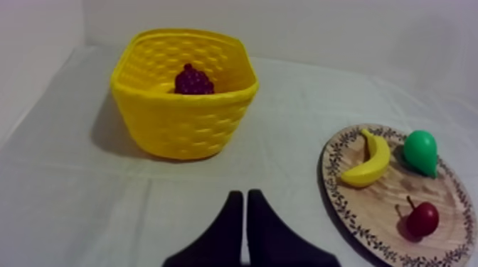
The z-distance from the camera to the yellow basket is 12.5 in.
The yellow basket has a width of 6.9 in.
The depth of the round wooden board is 14.1 in.
